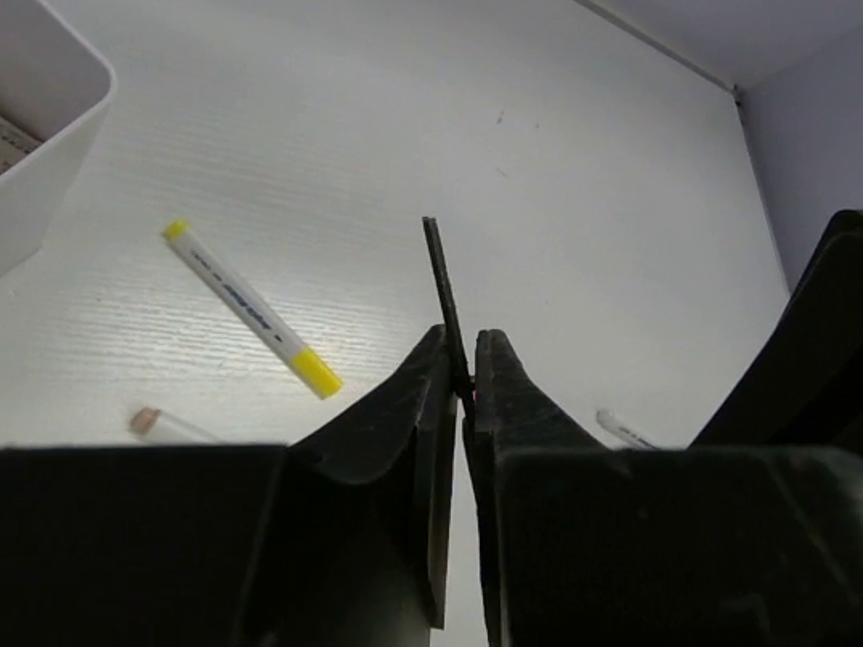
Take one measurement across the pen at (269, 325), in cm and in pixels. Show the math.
Physical size ≈ 12.3 cm
Opposite edges: (169, 225), (334, 391)
Size in the image = √((334 - 169)² + (391 - 225)²) = 234 px
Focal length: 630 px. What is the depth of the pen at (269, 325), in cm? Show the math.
Depth = focal length · physical size / size in the image = 630 · 12.3 / 234 = 33.1 cm
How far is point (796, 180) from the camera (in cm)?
85.7
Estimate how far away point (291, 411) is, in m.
0.333
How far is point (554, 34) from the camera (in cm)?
62.2
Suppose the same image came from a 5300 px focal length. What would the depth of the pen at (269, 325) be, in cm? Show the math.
Depth = focal length · physical size / size in the image = 5300 · 12.3 / 234 = 278.6 cm
